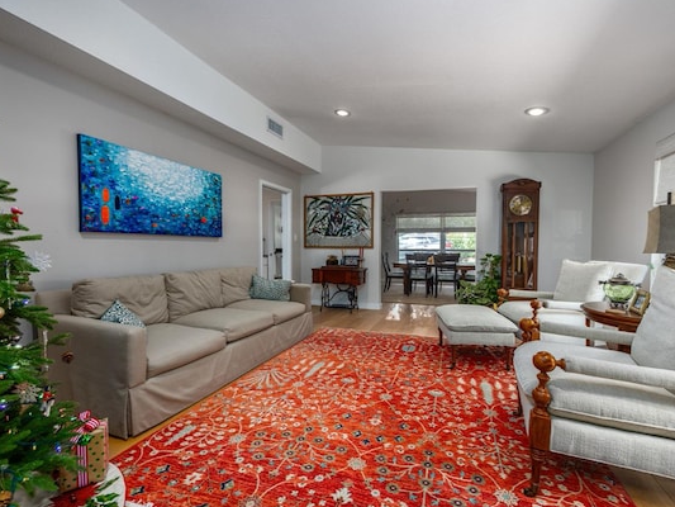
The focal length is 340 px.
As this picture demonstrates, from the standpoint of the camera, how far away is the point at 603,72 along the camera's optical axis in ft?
8.11

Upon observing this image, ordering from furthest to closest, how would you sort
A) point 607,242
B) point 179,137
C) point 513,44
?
point 607,242 > point 179,137 > point 513,44

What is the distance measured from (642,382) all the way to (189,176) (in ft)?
11.7

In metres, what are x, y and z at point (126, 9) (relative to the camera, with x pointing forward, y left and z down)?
(2.28, 1.38, -1.60)

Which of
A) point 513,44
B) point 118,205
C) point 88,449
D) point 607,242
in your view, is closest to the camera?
point 88,449

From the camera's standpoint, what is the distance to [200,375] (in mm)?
2319

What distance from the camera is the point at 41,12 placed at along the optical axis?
1.89 m

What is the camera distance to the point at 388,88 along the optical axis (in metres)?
3.11

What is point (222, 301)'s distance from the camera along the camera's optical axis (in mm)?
3422

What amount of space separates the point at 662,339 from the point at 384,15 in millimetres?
2302

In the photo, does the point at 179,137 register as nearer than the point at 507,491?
No

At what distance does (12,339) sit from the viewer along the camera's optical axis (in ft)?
3.74

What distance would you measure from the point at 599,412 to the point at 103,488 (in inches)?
76.1

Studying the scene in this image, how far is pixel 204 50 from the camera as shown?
8.92ft

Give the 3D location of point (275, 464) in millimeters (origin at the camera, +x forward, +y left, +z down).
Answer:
(1641, 294, 1018)

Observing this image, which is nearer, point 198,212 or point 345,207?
point 198,212

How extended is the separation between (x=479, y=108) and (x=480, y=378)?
8.53 feet

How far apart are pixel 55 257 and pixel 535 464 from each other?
9.92 feet

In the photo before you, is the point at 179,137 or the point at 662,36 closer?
the point at 662,36

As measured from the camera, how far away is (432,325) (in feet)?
14.2

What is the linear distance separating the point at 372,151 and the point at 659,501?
4952 mm

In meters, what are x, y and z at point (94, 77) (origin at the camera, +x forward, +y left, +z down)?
(2.47, 1.72, -1.25)

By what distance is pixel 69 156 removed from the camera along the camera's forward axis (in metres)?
2.41
